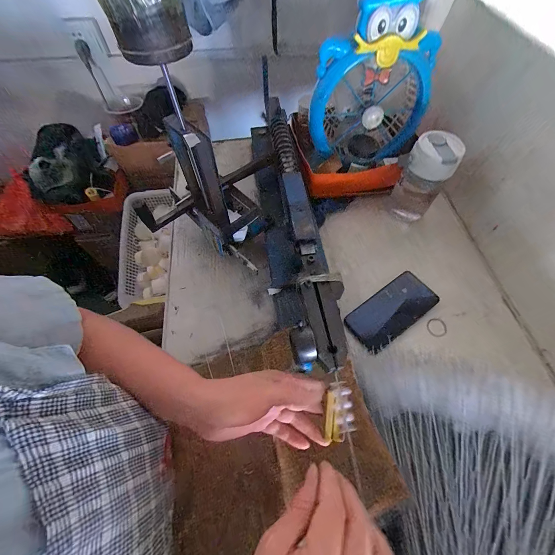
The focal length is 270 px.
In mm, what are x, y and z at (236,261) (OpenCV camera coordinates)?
(-81, -32, 530)

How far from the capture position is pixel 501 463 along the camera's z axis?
1.005ft

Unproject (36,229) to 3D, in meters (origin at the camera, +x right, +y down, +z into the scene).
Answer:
(-0.776, -0.155, 0.872)

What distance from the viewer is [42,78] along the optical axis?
2.652ft

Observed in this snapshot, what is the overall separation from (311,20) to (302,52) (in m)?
0.093

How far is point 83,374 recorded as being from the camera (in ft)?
0.754

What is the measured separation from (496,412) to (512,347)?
0.178m

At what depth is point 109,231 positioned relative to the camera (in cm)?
92.5

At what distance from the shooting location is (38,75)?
31.67 inches

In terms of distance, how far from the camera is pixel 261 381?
0.261 metres

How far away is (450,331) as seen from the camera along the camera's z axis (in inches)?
17.97

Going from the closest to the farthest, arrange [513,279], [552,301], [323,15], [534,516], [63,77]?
[534,516] → [552,301] → [513,279] → [323,15] → [63,77]

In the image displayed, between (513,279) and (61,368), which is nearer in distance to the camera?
(61,368)

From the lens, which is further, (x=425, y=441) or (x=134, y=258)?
(x=134, y=258)

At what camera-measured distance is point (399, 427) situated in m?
0.342

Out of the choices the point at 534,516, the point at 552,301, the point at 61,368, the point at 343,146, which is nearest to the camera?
the point at 61,368

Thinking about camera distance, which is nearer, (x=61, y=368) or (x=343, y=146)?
(x=61, y=368)

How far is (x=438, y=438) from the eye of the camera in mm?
324

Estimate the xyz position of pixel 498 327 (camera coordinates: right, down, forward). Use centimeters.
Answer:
(37.1, 8.4, 45.3)

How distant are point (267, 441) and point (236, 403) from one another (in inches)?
6.55

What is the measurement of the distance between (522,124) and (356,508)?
583mm

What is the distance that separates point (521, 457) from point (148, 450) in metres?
0.400

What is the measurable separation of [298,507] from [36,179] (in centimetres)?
101.6
